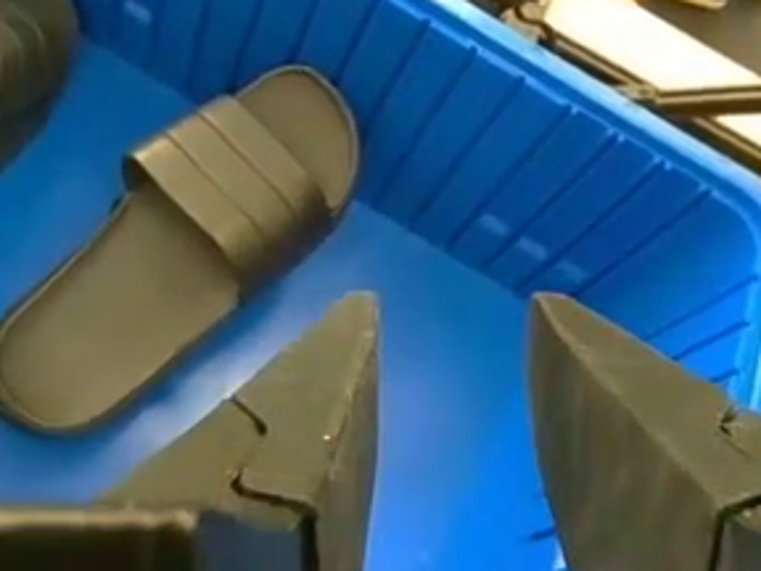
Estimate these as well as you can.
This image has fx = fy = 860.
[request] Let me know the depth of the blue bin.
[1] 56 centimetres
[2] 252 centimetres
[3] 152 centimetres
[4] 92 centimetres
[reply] [1]
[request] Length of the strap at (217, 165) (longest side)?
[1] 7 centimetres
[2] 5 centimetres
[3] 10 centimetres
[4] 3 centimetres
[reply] [3]
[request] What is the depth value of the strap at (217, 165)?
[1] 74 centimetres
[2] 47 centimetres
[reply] [2]
